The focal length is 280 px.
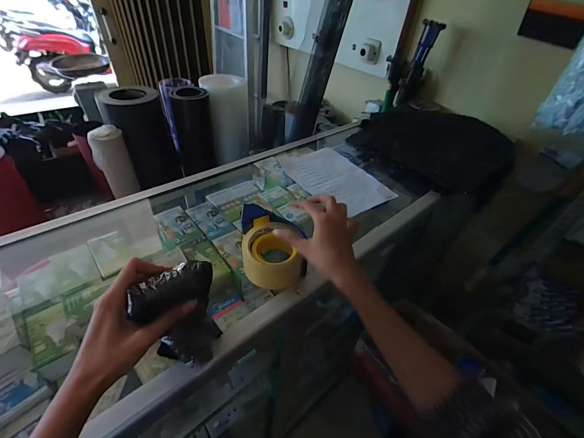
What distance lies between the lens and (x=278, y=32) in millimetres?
1638

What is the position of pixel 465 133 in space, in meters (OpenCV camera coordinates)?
(0.503, -0.249, 0.814)

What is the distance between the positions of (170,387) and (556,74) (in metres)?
1.231

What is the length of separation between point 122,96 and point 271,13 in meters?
1.011

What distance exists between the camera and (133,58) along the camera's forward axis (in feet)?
6.731

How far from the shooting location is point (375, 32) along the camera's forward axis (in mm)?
1195

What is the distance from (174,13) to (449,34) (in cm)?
205.2

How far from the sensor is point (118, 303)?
0.262 m

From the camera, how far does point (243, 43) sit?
5.577ft

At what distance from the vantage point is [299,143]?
2.669 feet

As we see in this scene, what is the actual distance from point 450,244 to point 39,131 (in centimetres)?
205.9

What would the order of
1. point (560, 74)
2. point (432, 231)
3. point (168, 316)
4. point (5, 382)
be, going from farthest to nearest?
point (432, 231)
point (560, 74)
point (5, 382)
point (168, 316)

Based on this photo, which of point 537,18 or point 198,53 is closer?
point 537,18

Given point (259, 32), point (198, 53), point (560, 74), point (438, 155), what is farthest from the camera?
point (198, 53)

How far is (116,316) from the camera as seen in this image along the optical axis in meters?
0.258

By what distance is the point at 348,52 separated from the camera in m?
1.326

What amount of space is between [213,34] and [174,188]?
6.024 ft

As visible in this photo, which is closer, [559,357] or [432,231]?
[559,357]

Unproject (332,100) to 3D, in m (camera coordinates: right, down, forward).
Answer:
(0.230, -0.664, 1.573)

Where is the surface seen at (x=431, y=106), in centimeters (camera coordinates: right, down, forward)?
(58.2, -46.7, 116.8)

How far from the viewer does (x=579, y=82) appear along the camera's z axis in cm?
79.8

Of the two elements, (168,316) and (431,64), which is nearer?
(168,316)

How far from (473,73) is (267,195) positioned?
103.4 cm
